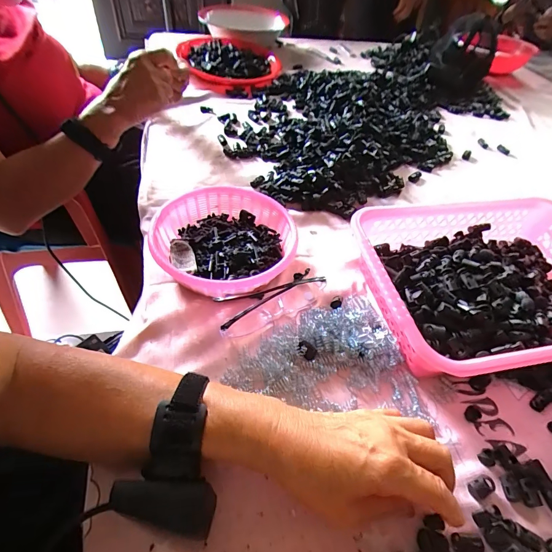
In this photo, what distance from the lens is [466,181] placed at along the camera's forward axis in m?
0.614

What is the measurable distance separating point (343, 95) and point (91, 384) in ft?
2.322

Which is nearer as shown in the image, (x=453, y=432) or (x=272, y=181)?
(x=453, y=432)

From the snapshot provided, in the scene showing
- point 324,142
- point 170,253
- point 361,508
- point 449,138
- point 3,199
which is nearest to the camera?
point 361,508

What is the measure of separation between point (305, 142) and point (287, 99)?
0.234m

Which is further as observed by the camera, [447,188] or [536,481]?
[447,188]

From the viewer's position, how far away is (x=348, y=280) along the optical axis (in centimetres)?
43.2

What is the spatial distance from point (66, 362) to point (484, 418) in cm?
37.5

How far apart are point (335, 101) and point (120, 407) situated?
69.3 centimetres

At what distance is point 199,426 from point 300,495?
8.4 centimetres

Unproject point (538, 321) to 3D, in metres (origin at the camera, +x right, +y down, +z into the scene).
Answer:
(0.272, 0.047, 0.356)

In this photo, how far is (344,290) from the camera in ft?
1.370

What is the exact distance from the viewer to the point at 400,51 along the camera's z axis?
1.012 m

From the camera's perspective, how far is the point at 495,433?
32.1cm

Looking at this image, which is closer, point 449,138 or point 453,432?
point 453,432

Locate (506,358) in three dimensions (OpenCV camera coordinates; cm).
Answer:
(19.4, 6.9, 28.8)

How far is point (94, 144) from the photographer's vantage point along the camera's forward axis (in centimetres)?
51.2

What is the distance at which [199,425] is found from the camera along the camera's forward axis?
9.70 inches

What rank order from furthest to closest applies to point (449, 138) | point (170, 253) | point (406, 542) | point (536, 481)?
point (449, 138), point (170, 253), point (536, 481), point (406, 542)

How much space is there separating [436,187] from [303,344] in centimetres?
41.2

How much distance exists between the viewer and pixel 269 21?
968 mm

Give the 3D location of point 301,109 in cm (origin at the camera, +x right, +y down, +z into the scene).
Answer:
(5.4, -35.6, 73.2)

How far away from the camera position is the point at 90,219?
2.033 feet
